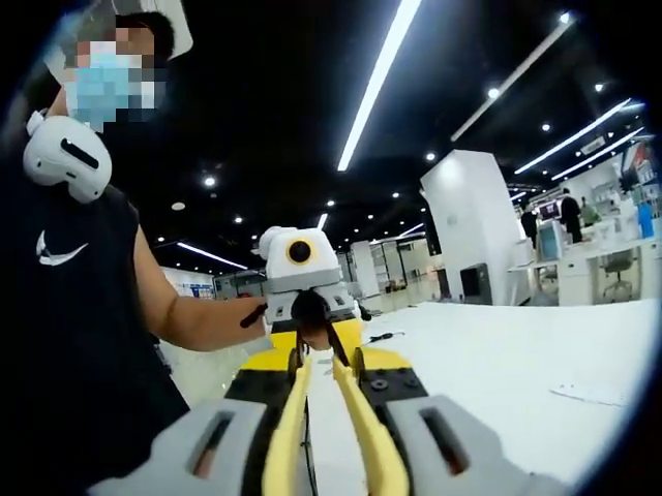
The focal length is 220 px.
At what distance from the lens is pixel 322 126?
217.2 cm

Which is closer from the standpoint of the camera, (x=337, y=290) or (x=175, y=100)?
(x=337, y=290)

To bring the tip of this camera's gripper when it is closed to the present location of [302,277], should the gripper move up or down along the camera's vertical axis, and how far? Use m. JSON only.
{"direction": "up", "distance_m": 0.031}

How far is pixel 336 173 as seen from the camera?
10.470 ft

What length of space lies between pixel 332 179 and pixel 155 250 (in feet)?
14.725

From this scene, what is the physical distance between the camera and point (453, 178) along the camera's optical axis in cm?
270.2

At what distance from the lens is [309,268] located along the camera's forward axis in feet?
0.729

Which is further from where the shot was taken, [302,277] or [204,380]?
[204,380]

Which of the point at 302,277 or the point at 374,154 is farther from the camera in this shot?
the point at 374,154

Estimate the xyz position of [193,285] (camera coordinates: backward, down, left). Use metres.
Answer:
(-5.751, 0.971, 4.051)

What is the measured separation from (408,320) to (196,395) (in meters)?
2.904

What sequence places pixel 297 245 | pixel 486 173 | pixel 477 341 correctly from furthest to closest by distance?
pixel 486 173
pixel 477 341
pixel 297 245

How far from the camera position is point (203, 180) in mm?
2622

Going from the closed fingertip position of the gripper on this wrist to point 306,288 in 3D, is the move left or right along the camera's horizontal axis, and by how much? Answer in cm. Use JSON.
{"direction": "left", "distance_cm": 3.2}

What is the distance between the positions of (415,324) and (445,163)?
2687 mm

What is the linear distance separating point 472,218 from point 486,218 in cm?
22.2

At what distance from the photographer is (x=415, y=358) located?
810mm

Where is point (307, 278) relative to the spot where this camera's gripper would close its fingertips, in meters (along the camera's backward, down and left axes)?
(-0.097, -0.030, 0.031)

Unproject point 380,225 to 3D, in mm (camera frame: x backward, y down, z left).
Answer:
(-5472, -729, -1385)

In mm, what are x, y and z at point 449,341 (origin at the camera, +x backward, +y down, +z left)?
(-847, 411, -578)

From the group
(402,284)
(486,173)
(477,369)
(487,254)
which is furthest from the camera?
(402,284)

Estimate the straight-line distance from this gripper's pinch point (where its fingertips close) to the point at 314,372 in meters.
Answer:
0.936

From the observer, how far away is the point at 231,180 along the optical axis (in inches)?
111.02

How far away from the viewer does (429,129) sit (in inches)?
90.41

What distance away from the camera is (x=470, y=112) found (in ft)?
6.173

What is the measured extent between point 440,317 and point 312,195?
3.072 m

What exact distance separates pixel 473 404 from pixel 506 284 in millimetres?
2783
